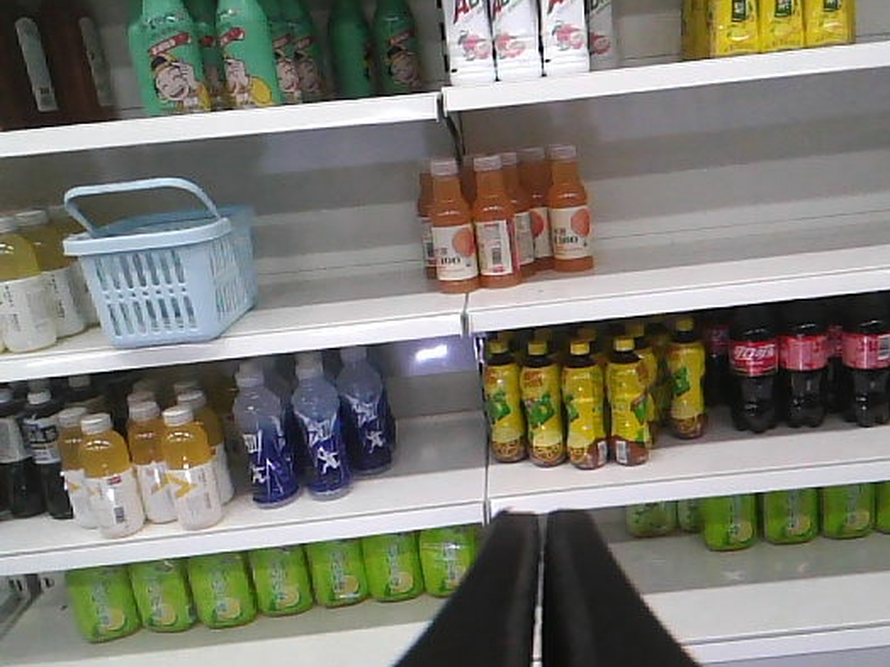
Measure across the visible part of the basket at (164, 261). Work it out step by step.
Physical size ≈ 24.8 cm
Endpoints: (80, 268), (253, 254)
Apparent size = √((253 − 80)² + (268 − 254)²) = 174 px
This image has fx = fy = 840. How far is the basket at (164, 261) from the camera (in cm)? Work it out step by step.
Depth = focal length × physical size / apparent size = 840 × 24.8 / 174 = 119.7 cm
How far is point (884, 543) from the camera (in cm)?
129.5
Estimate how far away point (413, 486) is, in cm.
118.4
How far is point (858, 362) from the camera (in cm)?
117.1
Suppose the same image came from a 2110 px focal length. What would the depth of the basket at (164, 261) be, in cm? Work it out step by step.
Depth = focal length × physical size / apparent size = 2110 × 24.8 / 174 = 300.7 cm
